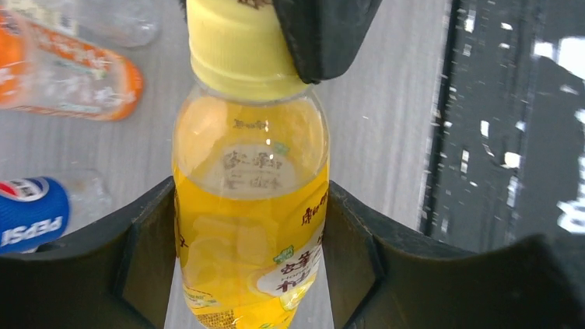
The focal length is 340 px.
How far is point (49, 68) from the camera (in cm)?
23.8
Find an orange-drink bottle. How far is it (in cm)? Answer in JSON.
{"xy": [4, 64], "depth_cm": 20.2}
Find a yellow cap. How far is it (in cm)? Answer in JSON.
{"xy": [242, 64], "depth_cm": 6.6}
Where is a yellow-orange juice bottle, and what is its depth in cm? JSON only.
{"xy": [251, 131], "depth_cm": 8.2}
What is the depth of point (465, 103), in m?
0.292
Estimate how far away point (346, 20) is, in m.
0.061
